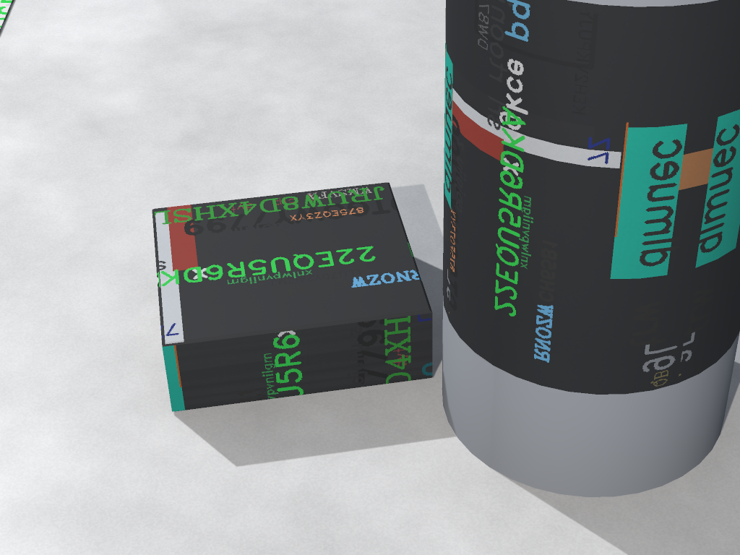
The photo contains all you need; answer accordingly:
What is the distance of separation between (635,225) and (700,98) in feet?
0.12

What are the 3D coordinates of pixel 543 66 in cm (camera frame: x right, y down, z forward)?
(4.0, -4.9, 31.8)

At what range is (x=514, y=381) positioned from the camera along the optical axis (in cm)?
37.9

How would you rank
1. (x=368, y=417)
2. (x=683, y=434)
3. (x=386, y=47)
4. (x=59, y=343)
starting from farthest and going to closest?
1. (x=386, y=47)
2. (x=59, y=343)
3. (x=368, y=417)
4. (x=683, y=434)

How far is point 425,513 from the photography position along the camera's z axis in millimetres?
392

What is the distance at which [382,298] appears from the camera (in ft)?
1.40

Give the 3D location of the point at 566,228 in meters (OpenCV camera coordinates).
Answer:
(0.049, -0.012, 0.341)

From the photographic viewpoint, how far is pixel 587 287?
0.35 m

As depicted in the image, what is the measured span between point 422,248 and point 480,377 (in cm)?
11.3

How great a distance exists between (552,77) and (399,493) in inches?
5.51

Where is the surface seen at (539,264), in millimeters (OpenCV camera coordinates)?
(44, -3, 351)

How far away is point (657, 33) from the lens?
30.5cm

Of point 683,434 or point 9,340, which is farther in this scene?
point 9,340

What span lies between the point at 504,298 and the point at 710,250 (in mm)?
55

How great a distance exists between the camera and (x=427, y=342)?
428 mm

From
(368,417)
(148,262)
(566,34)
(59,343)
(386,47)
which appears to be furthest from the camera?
(386,47)

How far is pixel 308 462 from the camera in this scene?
409mm

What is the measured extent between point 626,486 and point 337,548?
8.5 centimetres

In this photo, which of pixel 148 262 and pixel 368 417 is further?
pixel 148 262

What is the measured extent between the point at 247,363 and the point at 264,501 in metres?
0.05

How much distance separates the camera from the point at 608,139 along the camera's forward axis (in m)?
0.32

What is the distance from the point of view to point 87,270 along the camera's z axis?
48.9 cm
